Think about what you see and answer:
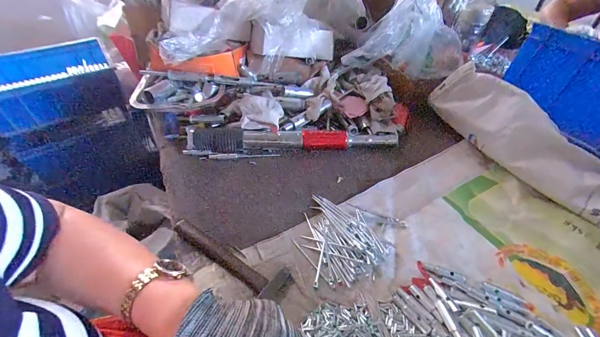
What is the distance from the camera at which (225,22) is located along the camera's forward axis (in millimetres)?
516

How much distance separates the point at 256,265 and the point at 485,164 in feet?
1.47

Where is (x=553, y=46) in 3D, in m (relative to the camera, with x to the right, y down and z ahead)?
(0.397, -0.192, 0.450)

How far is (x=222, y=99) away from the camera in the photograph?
55.2 centimetres

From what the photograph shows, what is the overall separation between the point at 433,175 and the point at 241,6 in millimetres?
447

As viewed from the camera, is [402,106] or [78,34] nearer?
[402,106]

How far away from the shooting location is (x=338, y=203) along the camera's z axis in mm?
472

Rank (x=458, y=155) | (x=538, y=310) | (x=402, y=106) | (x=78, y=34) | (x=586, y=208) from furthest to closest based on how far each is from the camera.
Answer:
(x=78, y=34) > (x=402, y=106) > (x=458, y=155) > (x=586, y=208) > (x=538, y=310)

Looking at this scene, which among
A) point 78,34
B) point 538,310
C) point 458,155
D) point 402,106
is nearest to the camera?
point 538,310

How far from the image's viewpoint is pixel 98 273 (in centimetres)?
26.8

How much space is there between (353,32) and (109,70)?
0.61 metres

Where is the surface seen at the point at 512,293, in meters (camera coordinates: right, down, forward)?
(0.274, 0.161, 0.369)

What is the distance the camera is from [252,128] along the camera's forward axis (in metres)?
0.53

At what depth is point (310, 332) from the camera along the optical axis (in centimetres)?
31.6

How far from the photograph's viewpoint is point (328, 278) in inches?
14.73

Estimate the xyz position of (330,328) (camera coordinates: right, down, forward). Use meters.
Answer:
(0.034, 0.177, 0.316)

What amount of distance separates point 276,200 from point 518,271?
1.157 ft

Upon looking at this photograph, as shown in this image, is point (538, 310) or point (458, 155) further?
point (458, 155)

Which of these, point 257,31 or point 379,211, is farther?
point 257,31

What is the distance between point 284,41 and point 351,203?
13.07 inches

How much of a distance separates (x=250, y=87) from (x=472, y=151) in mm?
457

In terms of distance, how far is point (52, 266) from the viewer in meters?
0.27

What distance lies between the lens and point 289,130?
0.54 meters
